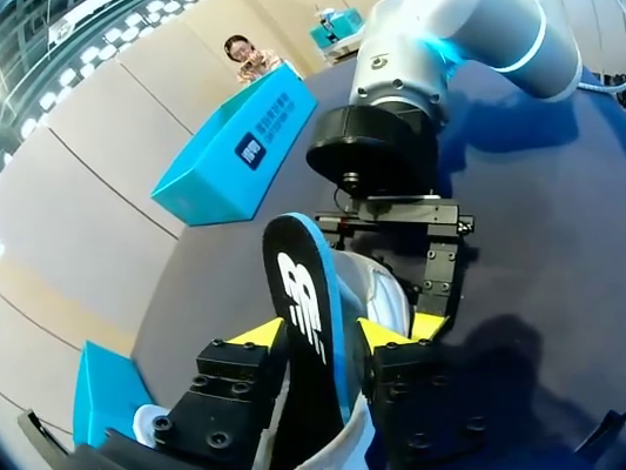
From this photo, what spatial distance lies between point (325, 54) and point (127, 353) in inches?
100.43

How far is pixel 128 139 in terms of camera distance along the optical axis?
134.4 centimetres

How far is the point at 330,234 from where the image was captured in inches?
8.45

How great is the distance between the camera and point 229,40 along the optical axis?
1335 millimetres

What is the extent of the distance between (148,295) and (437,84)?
190.0cm

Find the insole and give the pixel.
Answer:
(300, 290)

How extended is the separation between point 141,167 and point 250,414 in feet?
6.354

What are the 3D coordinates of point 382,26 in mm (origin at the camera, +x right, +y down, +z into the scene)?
(69, -212, 179)

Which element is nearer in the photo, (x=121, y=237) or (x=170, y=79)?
(x=121, y=237)

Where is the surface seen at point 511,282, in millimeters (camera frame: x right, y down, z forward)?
(160, 41, 151)

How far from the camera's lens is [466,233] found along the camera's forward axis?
14.0 cm

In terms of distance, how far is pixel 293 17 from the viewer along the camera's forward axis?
171.7 cm

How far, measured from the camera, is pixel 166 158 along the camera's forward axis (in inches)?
63.43

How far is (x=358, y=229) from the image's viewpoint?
0.684 feet

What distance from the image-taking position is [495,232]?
181 millimetres

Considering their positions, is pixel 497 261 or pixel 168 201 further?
pixel 168 201

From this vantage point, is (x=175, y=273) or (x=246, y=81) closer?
(x=175, y=273)

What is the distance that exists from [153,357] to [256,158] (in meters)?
0.465
